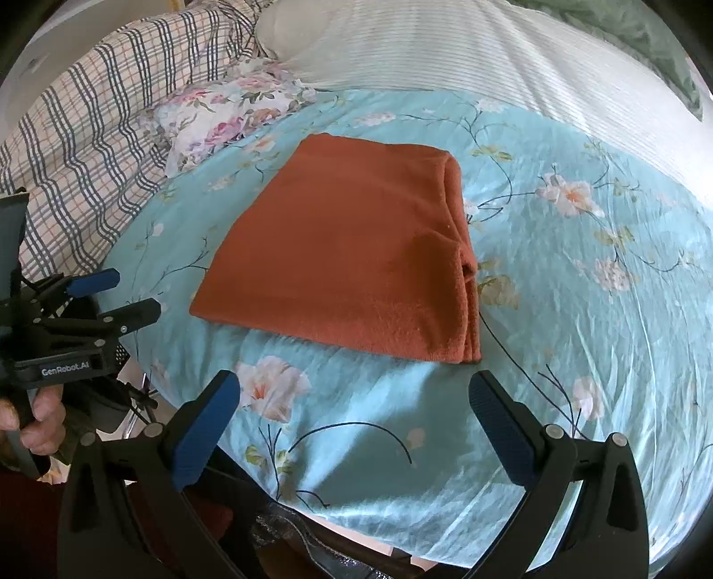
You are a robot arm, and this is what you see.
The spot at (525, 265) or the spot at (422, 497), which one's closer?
The spot at (422, 497)

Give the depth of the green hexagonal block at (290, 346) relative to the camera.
I don't see a green hexagonal block.

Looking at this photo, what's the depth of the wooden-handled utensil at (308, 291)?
There isn't a wooden-handled utensil in this view.

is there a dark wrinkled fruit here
Nope

